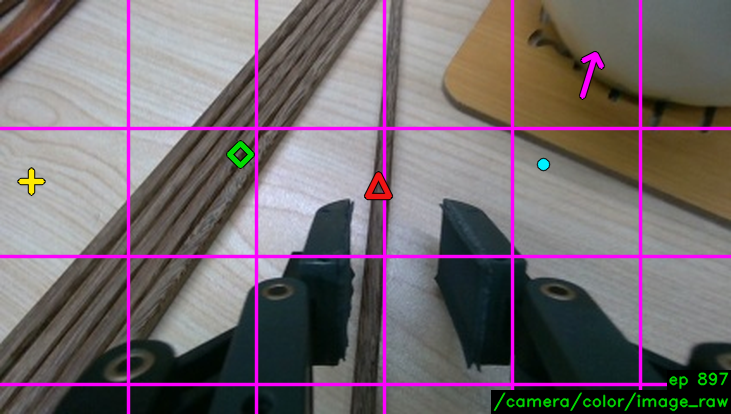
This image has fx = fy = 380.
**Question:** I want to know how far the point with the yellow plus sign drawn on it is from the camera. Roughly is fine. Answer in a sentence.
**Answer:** The distance from the camera to the point with the yellow plus sign drawn on it is 133 mm.

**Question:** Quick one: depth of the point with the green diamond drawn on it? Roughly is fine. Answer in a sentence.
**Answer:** The camera is separated from the point with the green diamond drawn on it by 129 mm.

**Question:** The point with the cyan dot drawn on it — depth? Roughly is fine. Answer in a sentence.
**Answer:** From the lens, the point with the cyan dot drawn on it is about 128 mm away.

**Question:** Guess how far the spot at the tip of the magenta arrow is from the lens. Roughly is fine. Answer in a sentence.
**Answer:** The picture puts the spot at the tip of the magenta arrow at a depth of 116 mm.

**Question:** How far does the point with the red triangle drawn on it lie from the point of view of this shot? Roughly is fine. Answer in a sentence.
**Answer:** The camera's distance to the point with the red triangle drawn on it comes out to 127 mm.

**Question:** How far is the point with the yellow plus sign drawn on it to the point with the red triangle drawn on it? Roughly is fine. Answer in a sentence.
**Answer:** Measured point to point, the point with the yellow plus sign drawn on it and the point with the red triangle drawn on it are 124 mm apart.

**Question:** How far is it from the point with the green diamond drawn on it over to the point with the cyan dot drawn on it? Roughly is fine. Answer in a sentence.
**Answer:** The straight-line distance between the point with the green diamond drawn on it and the point with the cyan dot drawn on it is 104 mm.

